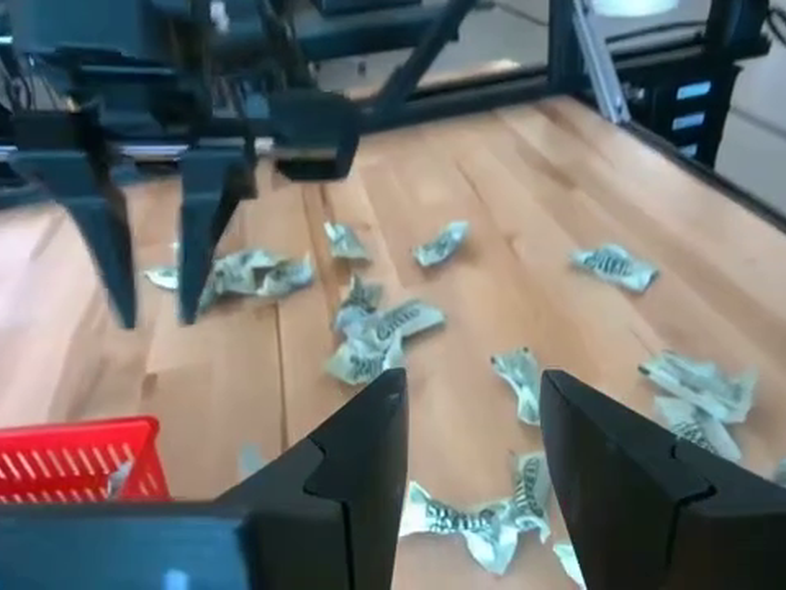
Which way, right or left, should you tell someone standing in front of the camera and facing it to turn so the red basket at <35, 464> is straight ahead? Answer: right
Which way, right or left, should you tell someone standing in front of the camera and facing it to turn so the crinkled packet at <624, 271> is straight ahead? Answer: left
